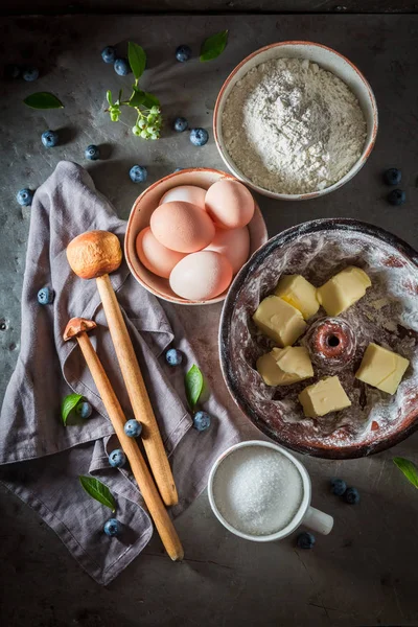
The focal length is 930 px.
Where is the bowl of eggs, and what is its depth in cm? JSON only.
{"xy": [192, 235], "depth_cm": 78.5}
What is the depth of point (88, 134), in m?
0.893
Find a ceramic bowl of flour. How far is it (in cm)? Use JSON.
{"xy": [295, 120], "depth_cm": 81.4}
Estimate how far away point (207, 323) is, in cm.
88.0
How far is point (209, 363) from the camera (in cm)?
88.0
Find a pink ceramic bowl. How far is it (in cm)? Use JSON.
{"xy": [143, 222], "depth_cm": 84.4}
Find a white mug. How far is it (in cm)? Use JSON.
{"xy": [299, 516], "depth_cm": 80.5}
